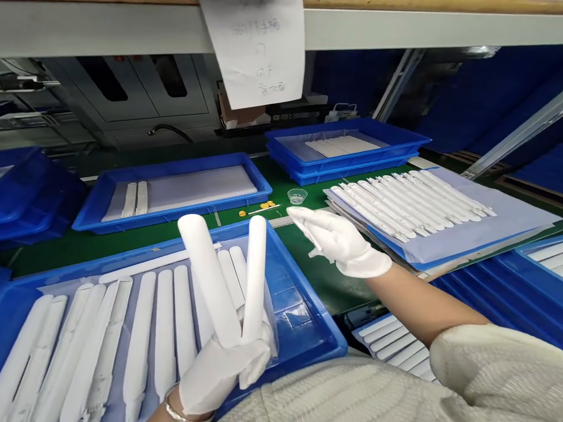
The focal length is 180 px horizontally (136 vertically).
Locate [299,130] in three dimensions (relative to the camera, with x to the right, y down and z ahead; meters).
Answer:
(0.082, -0.513, 0.886)

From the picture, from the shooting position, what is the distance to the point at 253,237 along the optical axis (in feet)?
0.83

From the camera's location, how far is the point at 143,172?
0.73 meters

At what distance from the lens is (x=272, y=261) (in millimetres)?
424

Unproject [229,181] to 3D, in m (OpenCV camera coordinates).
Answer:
(-0.209, -0.155, 0.718)

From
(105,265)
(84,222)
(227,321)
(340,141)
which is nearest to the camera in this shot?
(227,321)

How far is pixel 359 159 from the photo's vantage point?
692 mm

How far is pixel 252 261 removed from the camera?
246mm

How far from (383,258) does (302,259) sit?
0.29m

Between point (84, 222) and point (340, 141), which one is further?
point (340, 141)

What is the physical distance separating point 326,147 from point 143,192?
78.9cm

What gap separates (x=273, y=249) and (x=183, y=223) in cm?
26.3

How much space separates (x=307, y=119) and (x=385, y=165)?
82.6cm

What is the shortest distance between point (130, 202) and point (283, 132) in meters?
0.74

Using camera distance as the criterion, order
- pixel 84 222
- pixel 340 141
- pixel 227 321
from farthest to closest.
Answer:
pixel 340 141
pixel 84 222
pixel 227 321

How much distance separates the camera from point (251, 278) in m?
0.24

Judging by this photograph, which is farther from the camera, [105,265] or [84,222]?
[84,222]

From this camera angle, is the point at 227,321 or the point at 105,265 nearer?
the point at 227,321

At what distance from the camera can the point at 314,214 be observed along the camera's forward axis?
265 mm

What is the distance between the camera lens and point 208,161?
32.23 inches

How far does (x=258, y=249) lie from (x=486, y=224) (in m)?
0.62

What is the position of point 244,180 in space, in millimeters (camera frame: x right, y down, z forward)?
(-151, -158, 721)

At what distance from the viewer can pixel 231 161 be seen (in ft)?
2.75
